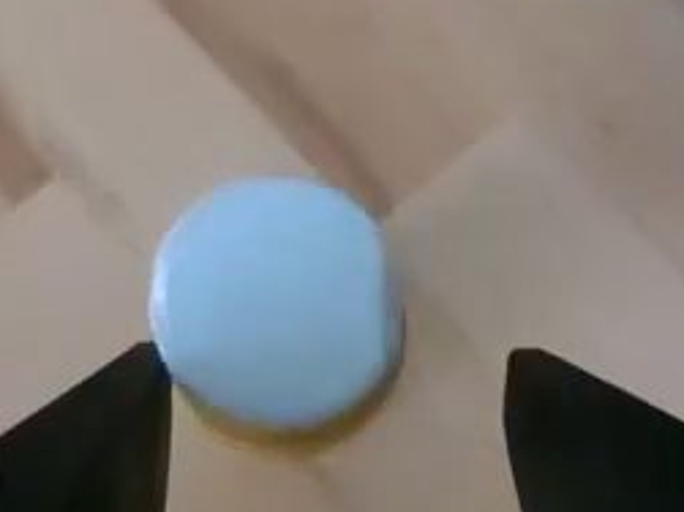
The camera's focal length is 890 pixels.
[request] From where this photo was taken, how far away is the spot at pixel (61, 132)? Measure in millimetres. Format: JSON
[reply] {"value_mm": 203}
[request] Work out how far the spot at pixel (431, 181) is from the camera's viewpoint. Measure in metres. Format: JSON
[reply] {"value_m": 0.204}
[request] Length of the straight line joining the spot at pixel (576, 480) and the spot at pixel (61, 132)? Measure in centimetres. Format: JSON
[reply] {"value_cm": 15.3}
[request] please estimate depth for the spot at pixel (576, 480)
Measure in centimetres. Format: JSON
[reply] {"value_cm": 8.9}
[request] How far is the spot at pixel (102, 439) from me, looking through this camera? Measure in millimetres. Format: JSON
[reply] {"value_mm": 77}
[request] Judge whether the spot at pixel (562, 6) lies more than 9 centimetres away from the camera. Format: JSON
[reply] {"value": true}
